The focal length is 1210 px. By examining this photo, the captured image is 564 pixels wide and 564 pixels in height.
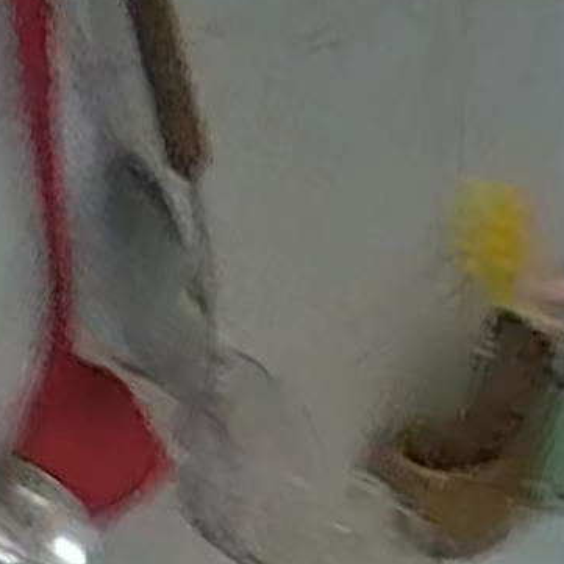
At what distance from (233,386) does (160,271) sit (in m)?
0.115

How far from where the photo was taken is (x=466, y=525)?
1.030 meters

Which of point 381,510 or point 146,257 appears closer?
point 146,257

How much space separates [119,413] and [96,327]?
0.056 meters

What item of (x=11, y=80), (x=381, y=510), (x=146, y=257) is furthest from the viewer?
(x=381, y=510)

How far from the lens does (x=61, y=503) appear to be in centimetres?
63.2

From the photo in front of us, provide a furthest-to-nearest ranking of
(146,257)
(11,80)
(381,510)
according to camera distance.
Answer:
(381,510) > (146,257) > (11,80)

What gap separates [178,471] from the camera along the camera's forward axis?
725 mm

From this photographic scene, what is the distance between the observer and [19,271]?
653mm

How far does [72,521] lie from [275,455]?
20.2cm

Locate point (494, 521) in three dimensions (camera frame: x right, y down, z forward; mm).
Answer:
(179, 202, 1024)

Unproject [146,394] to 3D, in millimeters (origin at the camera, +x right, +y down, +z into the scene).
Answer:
(-78, 65, 691)

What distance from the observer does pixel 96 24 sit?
2.085ft

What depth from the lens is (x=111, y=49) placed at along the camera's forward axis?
0.646 metres

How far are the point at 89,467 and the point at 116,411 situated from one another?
0.136ft

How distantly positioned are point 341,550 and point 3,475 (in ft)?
0.986

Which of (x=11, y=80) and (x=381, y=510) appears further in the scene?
(x=381, y=510)

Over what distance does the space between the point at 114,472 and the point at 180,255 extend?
13.6 cm

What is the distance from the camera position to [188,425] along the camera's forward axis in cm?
72.5

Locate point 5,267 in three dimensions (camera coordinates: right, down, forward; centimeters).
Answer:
(-15.1, -0.8, 65.1)

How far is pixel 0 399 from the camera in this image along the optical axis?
629mm

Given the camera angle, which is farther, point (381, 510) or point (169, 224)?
point (381, 510)

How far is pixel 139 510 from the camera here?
0.725 meters
